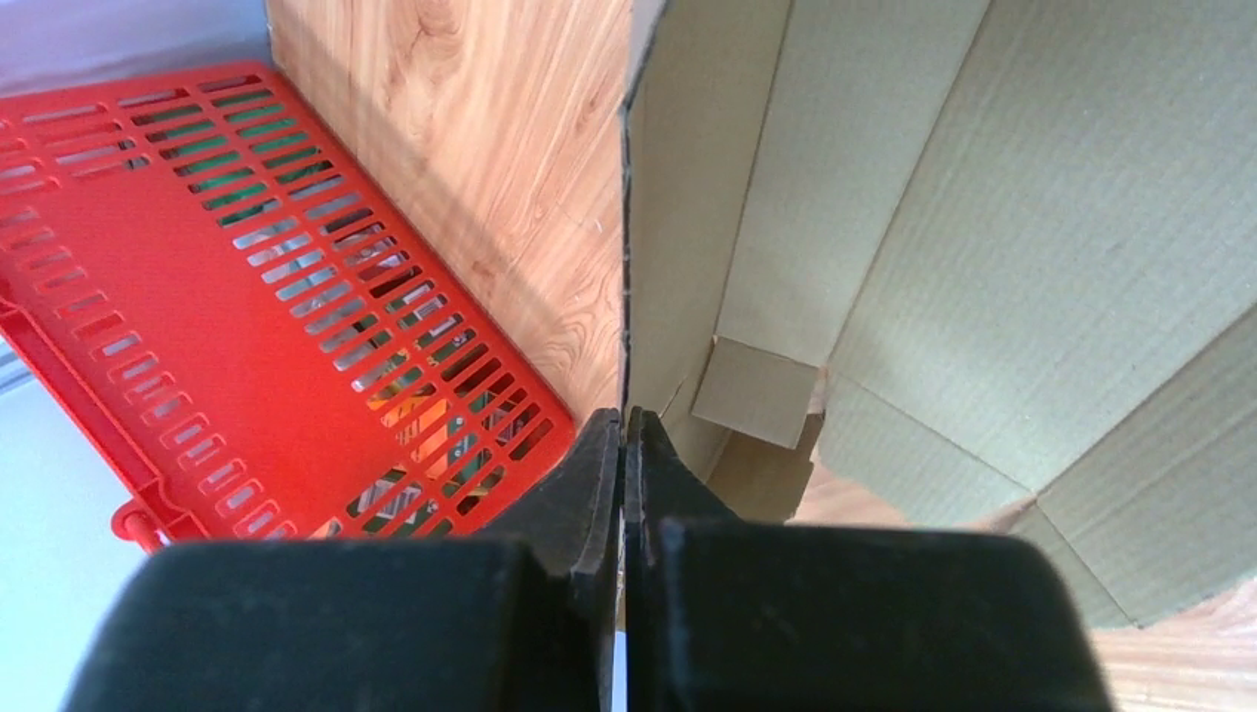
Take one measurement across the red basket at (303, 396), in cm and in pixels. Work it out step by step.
Physical span ~ 23.6 cm
Edges: (93, 439), (381, 195)
Span in the image = sqrt((381 - 93)**2 + (439 - 195)**2) = 377 px
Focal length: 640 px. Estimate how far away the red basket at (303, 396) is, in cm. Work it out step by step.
Distance = focal length * physical span / span in the image = 640 * 23.6 / 377 = 40.1 cm
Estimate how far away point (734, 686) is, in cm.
2.9
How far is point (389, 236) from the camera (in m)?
0.462
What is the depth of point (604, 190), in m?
0.306
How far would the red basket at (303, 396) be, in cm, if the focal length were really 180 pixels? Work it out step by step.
Distance = focal length * physical span / span in the image = 180 * 23.6 / 377 = 11.3 cm
